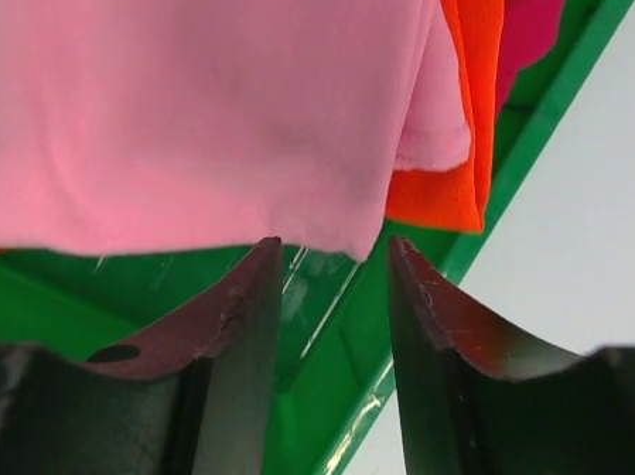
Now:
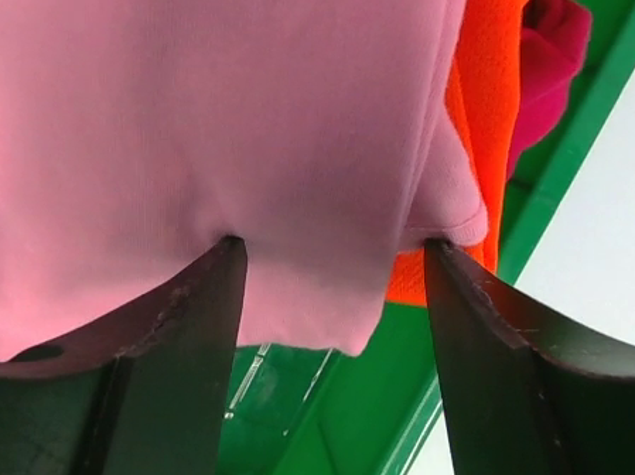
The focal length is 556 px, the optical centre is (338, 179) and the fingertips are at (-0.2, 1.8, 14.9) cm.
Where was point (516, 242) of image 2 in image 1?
[513, 162]
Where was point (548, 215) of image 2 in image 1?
[544, 137]
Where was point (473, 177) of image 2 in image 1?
[461, 91]
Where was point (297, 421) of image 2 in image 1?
[319, 333]
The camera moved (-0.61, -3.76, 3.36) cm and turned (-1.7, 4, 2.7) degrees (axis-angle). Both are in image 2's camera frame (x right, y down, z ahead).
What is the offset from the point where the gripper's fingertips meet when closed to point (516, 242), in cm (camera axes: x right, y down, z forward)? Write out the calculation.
Same point in image 1: (513, 162)
Lens distortion: small
Without the rotation = (513, 162) rotated by (1.7, -4, -2.7) degrees = (470, 139)
Parallax in y = 139 - 242 = -103 px
Pixels from centre = 139 - 179 = -40 px
Depth = (focal length * move down - pixels from centre * move ahead) / parallax = (556 * (-3.76) - (-40) * 3.36) / (-103) = (-2090.56 - (-134.4)) / (-103) = -1956.16 / (-103) = 19.0 cm
Right of the camera = (x - centre x) * depth / focal length = (516 - 338) * 19.0 / 556 = 6.1 cm
Down from the camera = (y - centre y) * depth / focal length = (242 - 179) * 19.0 / 556 = 2.2 cm
From the fingertips = (right, down, depth) - fingertips = (6.1, 2.2, 19.0) - (-0.2, 1.8, 14.9) = (6.3, 0.4, 4.1) cm
Would closing now pinch that exact spot? no
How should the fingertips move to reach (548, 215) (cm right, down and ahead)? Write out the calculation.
Same point in image 1: (544, 137)
Lens distortion: small
Without the rotation = (544, 137) rotated by (1.7, -4, -2.7) degrees = (499, 113)
Parallax in y = 113 - 215 = -102 px
Pixels from centre = 113 - 179 = -66 px
Depth = (focal length * move down - pixels from centre * move ahead) / parallax = (556 * (-3.76) - (-66) * 3.36) / (-102) = (-2090.56 - (-221.76)) / (-102) = -1868.8 / (-102) = 18.3 cm
Right of the camera = (x - centre x) * depth / focal length = (548 - 338) * 18.3 / 556 = 6.9 cm
Down from the camera = (y - centre y) * depth / focal length = (215 - 179) * 18.3 / 556 = 1.2 cm
From the fingertips = (right, down, depth) - fingertips = (6.9, 1.2, 18.3) - (-0.2, 1.8, 14.9) = (7.1, -0.6, 3.4) cm
Would closing now pinch that exact spot? no
